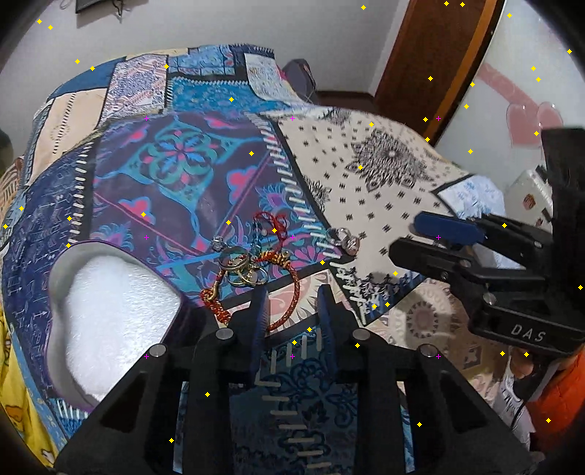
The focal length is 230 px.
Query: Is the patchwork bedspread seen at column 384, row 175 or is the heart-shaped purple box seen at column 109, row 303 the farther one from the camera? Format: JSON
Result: {"value": "patchwork bedspread"}
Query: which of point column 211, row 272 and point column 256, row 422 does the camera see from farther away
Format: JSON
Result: {"value": "point column 211, row 272"}
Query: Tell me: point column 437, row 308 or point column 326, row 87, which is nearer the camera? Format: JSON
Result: {"value": "point column 437, row 308"}
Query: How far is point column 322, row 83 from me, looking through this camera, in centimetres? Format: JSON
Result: {"value_cm": 153.5}
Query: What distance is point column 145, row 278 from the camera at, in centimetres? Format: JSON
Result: {"value_cm": 10.1}
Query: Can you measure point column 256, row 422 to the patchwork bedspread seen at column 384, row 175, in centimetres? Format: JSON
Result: {"value_cm": 23.3}
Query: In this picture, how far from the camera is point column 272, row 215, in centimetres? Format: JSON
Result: {"value_cm": 18.5}
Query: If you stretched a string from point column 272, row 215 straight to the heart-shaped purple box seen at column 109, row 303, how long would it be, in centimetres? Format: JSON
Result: {"value_cm": 14.0}
